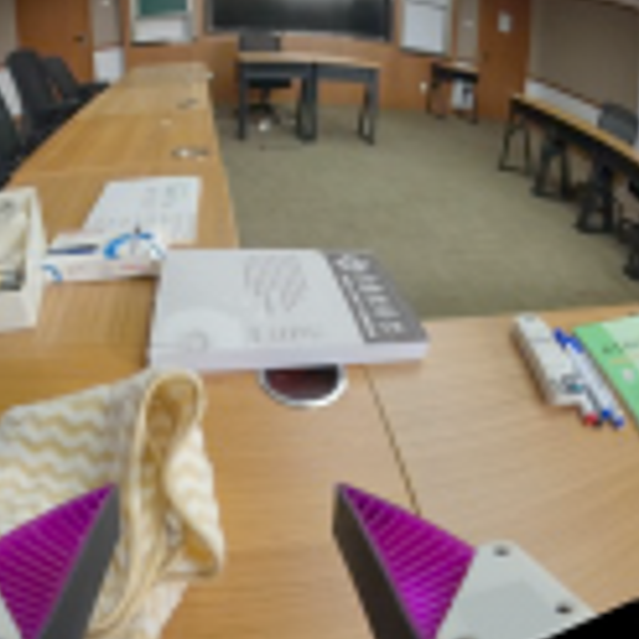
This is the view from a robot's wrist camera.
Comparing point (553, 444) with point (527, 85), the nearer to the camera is point (553, 444).
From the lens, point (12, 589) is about 66 mm away.
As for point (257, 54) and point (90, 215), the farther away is point (257, 54).
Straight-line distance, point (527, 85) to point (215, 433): 7539 mm.
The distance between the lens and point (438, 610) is 76 mm.
